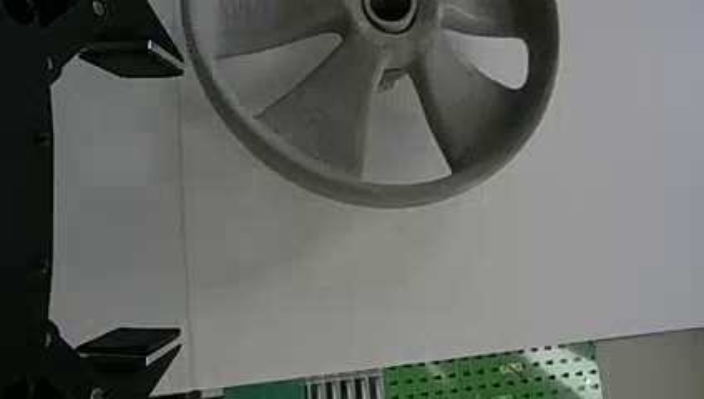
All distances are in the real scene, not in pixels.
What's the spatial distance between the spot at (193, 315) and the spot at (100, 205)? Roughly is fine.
About 0.14 meters

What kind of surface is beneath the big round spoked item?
It is over a plain, pale, flat surface that looks like a white sheet or board.

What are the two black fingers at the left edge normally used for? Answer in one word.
Gripping

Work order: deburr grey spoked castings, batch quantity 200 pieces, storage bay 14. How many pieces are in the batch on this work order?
The batch quantity is 200 pieces.

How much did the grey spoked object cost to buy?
Can't tell from the photo.

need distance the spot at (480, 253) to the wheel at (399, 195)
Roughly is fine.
About 0.17 meters

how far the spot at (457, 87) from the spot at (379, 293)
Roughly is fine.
About 0.20 meters

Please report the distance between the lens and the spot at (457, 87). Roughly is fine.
About 0.28 meters

